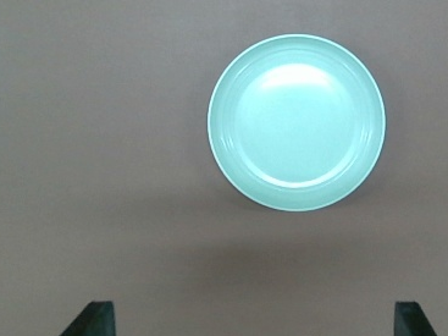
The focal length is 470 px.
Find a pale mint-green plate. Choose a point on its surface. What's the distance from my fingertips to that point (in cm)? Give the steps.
Where the fingertips would meet: pixel (256, 311), depth ≈ 16.4 cm
Pale mint-green plate: pixel (297, 111), depth ≈ 54.6 cm
Ahead = object depth − fingertip depth = 54.6 − 16.4 = 38.2 cm
Right of the fingertips ≈ 2.3 cm
Down from the fingertips ≈ -8.6 cm
Straight-line distance = √(ahead² + right² + down²) = √(38.2² + 2.3² + (-8.6)²) = 39.2 cm
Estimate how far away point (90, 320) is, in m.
0.134
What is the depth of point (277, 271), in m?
0.566
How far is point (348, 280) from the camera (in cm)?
56.9
